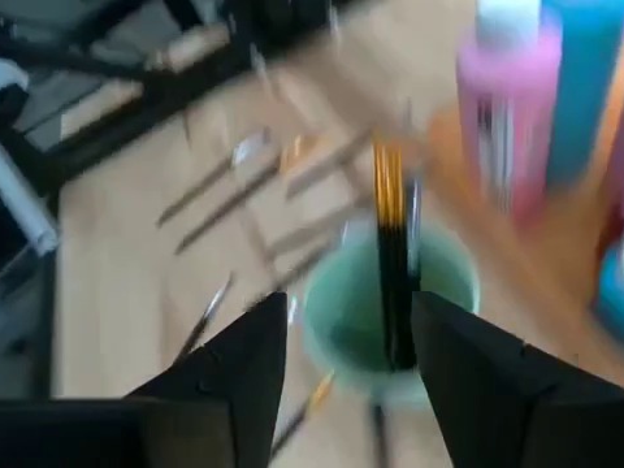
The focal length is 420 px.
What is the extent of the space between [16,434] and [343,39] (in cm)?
55.4

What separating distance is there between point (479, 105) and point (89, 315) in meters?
0.400

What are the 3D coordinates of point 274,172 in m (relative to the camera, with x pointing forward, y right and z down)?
(0.431, -0.038, -0.063)

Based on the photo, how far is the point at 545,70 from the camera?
192 millimetres

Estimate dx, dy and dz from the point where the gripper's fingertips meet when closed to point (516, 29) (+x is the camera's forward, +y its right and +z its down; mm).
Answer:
(78, 80, -111)

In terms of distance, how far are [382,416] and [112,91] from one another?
61.8 cm

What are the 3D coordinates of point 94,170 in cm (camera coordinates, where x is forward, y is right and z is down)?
(56.7, -29.3, -8.5)

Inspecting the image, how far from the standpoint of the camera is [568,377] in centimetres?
6.2

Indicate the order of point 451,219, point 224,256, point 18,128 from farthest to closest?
point 18,128, point 224,256, point 451,219

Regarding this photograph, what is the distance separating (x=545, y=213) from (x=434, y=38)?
256mm

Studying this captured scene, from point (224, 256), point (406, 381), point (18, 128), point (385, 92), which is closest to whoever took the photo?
point (406, 381)

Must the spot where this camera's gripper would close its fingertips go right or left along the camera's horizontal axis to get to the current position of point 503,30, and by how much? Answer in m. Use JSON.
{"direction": "right", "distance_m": 0.075}

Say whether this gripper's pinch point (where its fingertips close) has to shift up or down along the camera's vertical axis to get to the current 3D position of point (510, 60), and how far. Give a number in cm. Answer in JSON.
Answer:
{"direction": "up", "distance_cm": 10.1}

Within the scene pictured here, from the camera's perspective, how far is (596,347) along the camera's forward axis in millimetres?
243

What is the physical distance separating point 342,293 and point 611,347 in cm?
16.0

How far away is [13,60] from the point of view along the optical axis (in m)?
0.462

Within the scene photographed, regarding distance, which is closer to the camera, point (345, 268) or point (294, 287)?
point (345, 268)

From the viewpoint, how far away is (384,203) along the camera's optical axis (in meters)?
0.194

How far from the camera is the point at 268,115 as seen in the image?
19.33 inches

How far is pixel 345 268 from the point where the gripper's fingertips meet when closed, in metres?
0.121

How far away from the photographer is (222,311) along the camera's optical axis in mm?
361

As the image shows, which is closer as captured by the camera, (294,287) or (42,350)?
(294,287)

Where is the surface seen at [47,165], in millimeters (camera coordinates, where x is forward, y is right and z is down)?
(547, -344, -89)

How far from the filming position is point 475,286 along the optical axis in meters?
0.182

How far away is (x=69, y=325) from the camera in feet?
1.395

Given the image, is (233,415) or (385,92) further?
(385,92)

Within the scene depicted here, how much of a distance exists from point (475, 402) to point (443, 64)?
0.424 metres
